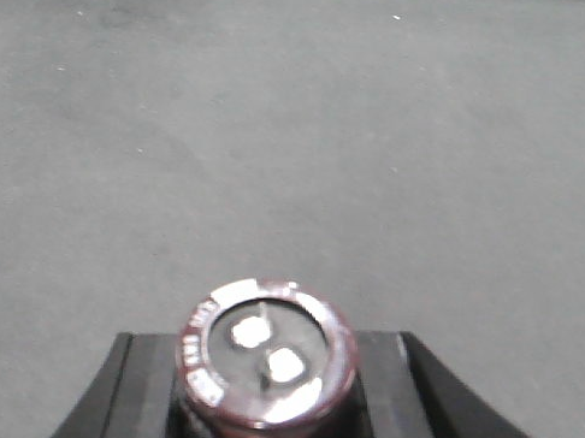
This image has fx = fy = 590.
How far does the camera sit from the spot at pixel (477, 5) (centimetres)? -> About 82.9 centimetres.
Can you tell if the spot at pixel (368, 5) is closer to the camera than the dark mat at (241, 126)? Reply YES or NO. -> NO
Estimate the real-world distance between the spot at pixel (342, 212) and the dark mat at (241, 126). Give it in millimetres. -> It's about 157 millimetres.
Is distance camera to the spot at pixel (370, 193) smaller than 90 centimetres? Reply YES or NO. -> YES
